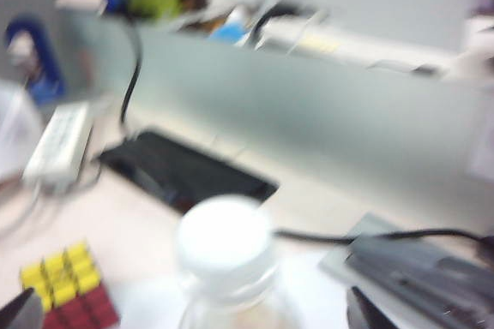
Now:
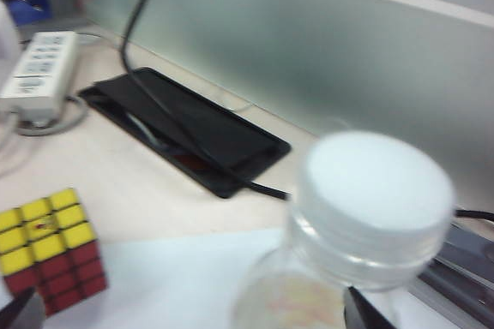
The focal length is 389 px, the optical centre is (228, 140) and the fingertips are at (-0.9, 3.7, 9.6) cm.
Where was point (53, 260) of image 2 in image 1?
[70, 304]
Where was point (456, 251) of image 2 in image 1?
[413, 268]
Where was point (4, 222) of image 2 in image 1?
[32, 275]
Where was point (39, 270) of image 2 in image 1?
[60, 313]
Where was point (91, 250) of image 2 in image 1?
[100, 293]
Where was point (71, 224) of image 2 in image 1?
[83, 273]
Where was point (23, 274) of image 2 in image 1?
[48, 317]
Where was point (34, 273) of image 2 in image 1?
[57, 316]
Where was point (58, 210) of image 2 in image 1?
[73, 262]
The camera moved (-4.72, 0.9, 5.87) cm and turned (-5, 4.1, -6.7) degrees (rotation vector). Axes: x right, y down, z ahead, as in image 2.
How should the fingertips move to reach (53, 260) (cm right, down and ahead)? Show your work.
Same point in image 1: (70, 304)
Lens distortion: small
Without the rotation = (70, 304) rotated by (5, -4.1, 6.7) degrees = (26, 249)
Parallax in x = 26 - 53 = -27 px
Pixels from centre = 26 - 228 = -202 px
Depth = (focal length * move right - pixels from centre * move ahead) / parallax = (389 * (-4.72) - (-202) * 5.87) / (-27) = (-1836.08 - (-1185.74)) / (-27) = -650.34 / (-27) = 24.1 cm
Right of the camera = (x - centre x) * depth / focal length = (53 - 228) * 24.1 / 389 = -10.8 cm
Down from the camera = (y - centre y) * depth / focal length = (260 - 140) * 24.1 / 389 = 7.4 cm
From the fingertips = (right, down, depth) - fingertips = (-10.8, 7.4, 24.1) - (-0.9, 3.7, 9.6) = (-9.9, 3.7, 14.5) cm
Would the fingertips close on that exact spot? no
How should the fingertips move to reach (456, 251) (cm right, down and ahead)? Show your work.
Same point in image 1: (413, 268)
Lens distortion: small
Without the rotation = (413, 268) rotated by (5, -4.1, 6.7) degrees = (363, 246)
Parallax in x = 363 - 456 = -93 px
Pixels from centre = 363 - 228 = 135 px
Depth = (focal length * move right - pixels from centre * move ahead) / parallax = (389 * (-4.72) - 135 * 5.87) / (-93) = (-1836.08 - 792.45) / (-93) = -2628.53 / (-93) = 28.3 cm
Right of the camera = (x - centre x) * depth / focal length = (456 - 228) * 28.3 / 389 = 16.6 cm
Down from the camera = (y - centre y) * depth / focal length = (251 - 140) * 28.3 / 389 = 8.1 cm
From the fingertips = (right, down, depth) - fingertips = (16.6, 8.1, 28.3) - (-0.9, 3.7, 9.6) = (17.5, 4.4, 18.7) cm
Would the fingertips close on that exact spot? no
